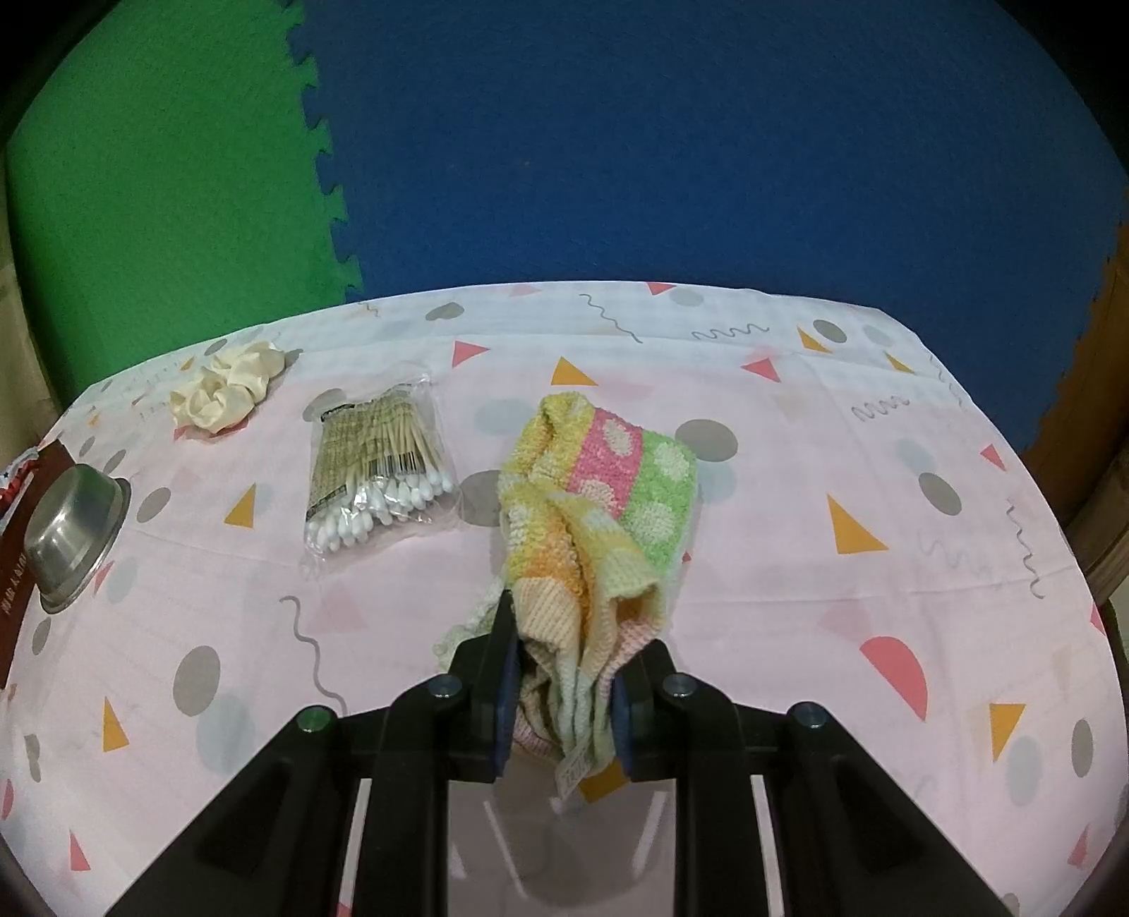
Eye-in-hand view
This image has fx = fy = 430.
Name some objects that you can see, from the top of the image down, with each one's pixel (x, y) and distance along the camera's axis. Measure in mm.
cream scrunchie: [224, 392], 228 mm
cotton swab pack: [381, 463], 170 mm

